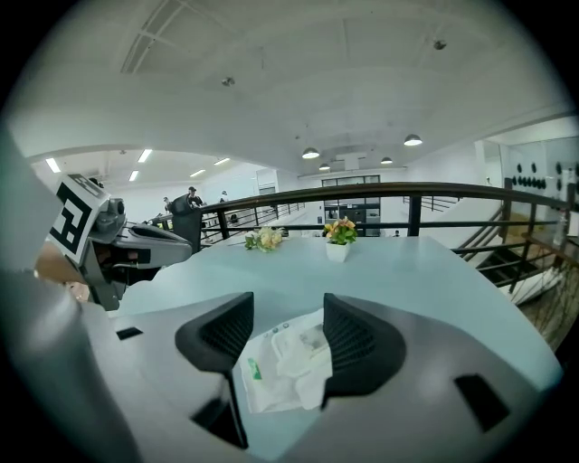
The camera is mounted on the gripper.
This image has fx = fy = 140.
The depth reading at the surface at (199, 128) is 214 cm.
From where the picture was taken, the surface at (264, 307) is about 28 cm away.
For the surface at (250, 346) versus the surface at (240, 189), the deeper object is the surface at (240, 189).
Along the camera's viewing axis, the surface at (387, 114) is 282 cm out.
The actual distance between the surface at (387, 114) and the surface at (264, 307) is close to 526 cm.
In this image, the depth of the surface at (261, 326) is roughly 23 cm.
